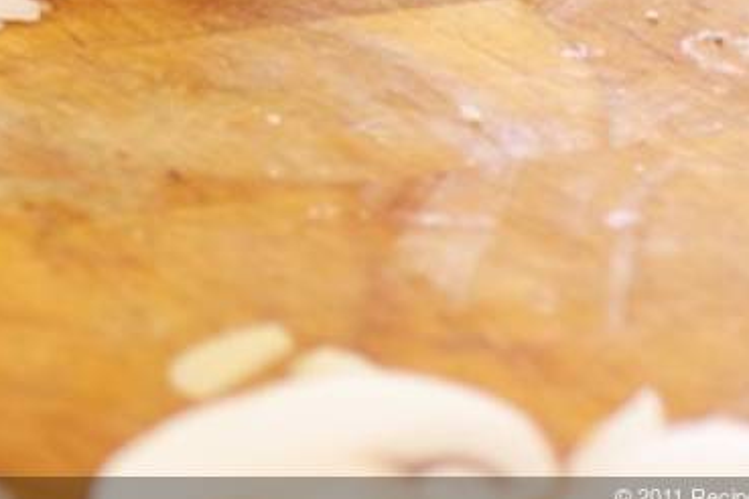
[request] Give me the depth of the white mushroom cap at (x=333, y=435). Answer in cm. Return JSON.
[reply] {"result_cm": 44.6}
[request] How much length does the white mushroom cap at (x=333, y=435) have? Answer in cm. Return JSON.
[reply] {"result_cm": 4.6}
